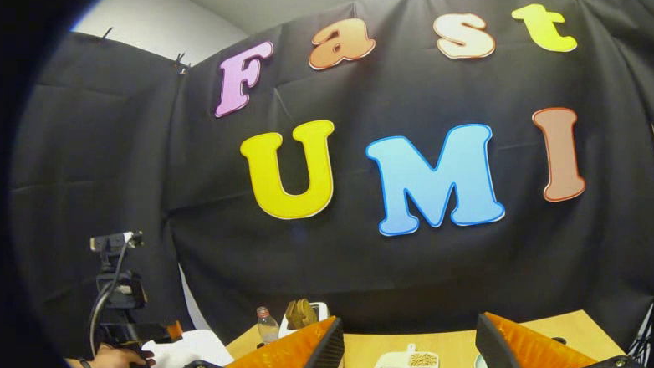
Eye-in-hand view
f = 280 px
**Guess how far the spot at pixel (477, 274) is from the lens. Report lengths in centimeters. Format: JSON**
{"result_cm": 61.0}

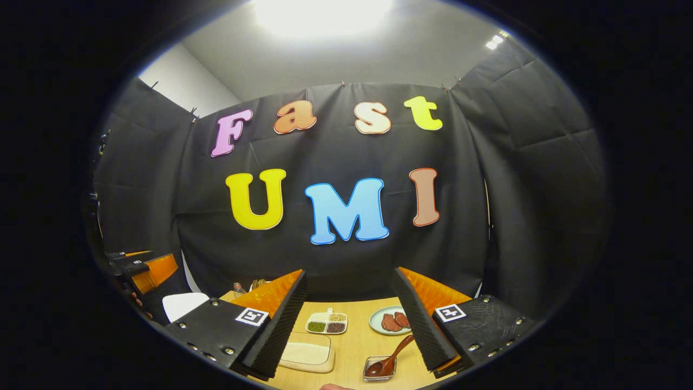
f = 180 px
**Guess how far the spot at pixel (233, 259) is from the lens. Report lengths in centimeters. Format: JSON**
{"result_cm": 72.6}

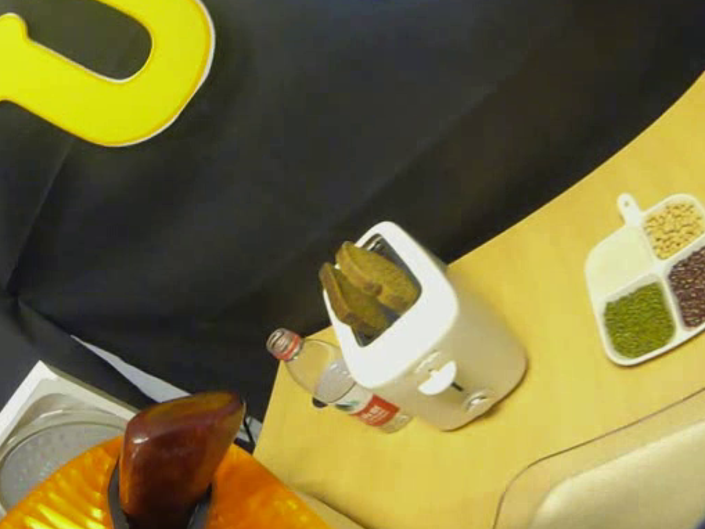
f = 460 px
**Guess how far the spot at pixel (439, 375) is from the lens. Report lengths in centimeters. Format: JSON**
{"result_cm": 37.8}

